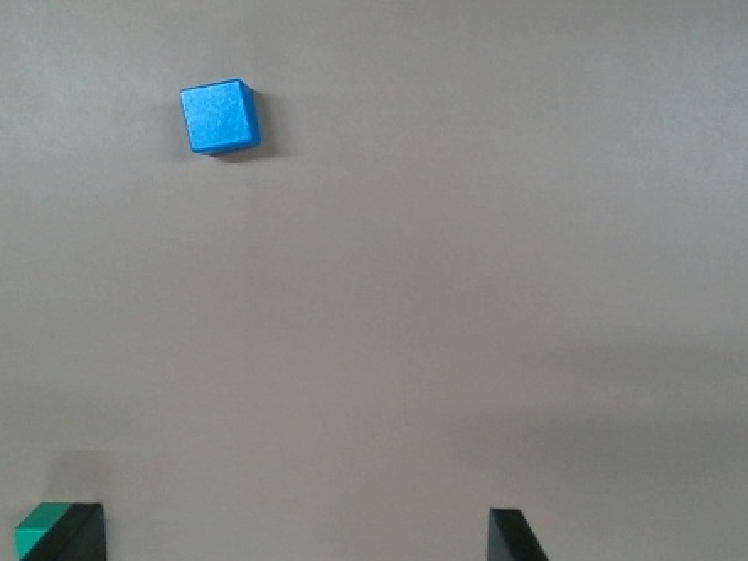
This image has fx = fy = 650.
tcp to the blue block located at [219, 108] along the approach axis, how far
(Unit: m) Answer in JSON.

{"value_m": 0.36}

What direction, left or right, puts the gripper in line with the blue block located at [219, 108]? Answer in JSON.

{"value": "left"}

